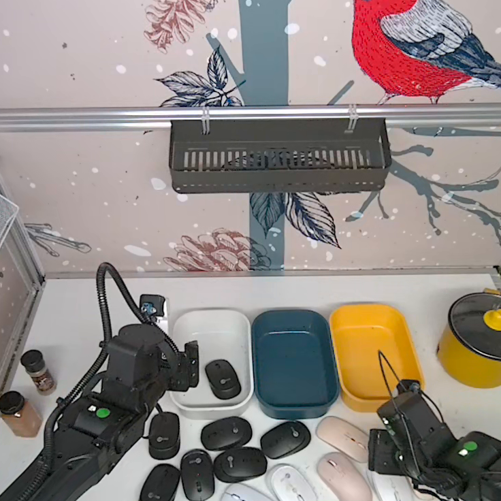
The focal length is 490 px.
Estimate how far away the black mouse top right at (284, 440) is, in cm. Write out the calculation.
Endpoints: (259, 448), (310, 431)
Physical size: about 10.1 cm
Size in the image = sqrt((310 - 259)^2 + (448 - 431)^2) = 54 px
Distance from the camera = focal length * physical size / size in the image = 490 * 10.1 / 54 = 91.6 cm
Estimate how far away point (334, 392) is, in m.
0.943
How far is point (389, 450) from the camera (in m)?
0.765
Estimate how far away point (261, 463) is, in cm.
90.5
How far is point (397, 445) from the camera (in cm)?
68.4
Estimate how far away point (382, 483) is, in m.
0.875
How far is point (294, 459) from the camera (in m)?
0.921
